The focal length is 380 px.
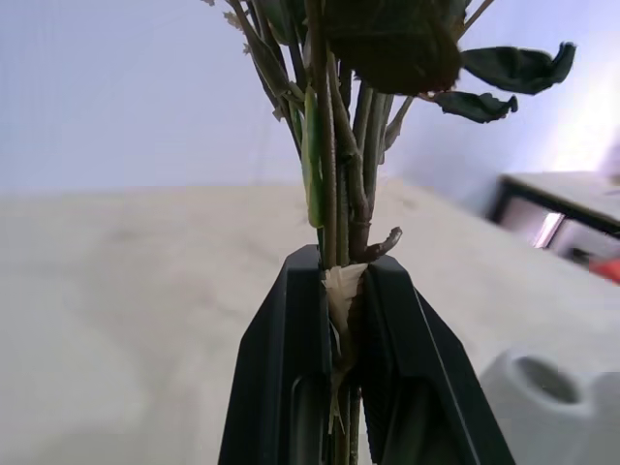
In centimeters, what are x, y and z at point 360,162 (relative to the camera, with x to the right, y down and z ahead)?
(1.1, -1.6, 8.3)

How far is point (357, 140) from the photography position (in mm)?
83

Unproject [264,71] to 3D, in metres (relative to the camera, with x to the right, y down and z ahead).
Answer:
(-0.010, -0.038, 0.088)

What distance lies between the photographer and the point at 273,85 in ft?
0.288

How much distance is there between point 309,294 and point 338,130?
34 mm

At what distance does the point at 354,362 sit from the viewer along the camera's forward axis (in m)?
0.078

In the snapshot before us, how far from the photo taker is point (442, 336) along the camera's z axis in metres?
0.066

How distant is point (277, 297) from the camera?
2.77 inches

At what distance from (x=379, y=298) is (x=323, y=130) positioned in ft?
0.115

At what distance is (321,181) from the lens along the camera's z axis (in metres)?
0.080

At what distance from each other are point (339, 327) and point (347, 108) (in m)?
0.046

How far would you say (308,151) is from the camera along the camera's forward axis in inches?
3.12

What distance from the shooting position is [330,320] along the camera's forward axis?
77mm

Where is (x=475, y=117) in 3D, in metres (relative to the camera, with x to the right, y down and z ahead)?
(0.050, -0.035, 0.115)

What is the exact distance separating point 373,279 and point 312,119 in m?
0.034

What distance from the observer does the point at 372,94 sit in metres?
0.080
